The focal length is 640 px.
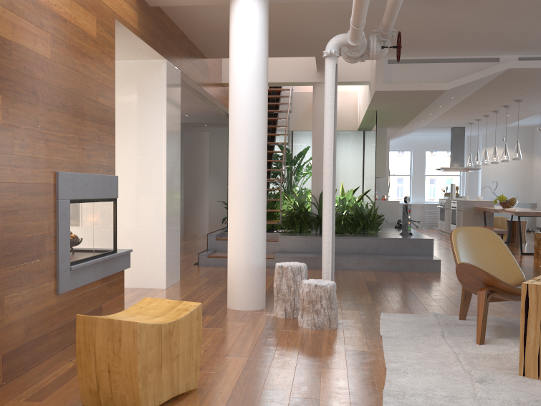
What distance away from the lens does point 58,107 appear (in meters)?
3.77

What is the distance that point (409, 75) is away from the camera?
8.24m

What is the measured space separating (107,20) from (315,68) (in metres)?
5.10

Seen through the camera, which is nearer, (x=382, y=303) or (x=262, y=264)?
(x=262, y=264)

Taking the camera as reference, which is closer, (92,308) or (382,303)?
(92,308)

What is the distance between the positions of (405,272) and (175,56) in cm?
377

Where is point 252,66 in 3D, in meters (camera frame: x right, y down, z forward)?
(-0.15, -1.11, 5.22)

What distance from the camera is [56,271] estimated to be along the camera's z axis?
375 cm

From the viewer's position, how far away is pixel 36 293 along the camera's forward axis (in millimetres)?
3481

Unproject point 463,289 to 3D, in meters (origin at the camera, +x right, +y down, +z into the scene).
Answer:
(1.48, 0.67, 4.93)

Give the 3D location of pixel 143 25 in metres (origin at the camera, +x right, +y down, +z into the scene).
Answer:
(-1.09, -1.53, 5.49)

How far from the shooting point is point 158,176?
631cm

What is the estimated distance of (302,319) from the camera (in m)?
4.65

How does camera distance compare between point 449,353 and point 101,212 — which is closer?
point 449,353

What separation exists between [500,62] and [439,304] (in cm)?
387

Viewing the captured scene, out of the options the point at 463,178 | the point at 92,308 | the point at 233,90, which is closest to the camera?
the point at 92,308

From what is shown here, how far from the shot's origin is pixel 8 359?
10.4 feet

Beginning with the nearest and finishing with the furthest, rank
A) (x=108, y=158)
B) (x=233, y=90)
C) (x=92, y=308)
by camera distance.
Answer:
(x=92, y=308)
(x=108, y=158)
(x=233, y=90)

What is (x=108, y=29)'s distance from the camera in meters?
4.62

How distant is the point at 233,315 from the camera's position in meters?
5.01

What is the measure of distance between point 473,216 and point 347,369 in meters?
10.2

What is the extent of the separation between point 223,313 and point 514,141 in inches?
552

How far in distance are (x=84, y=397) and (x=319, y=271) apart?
5.24m
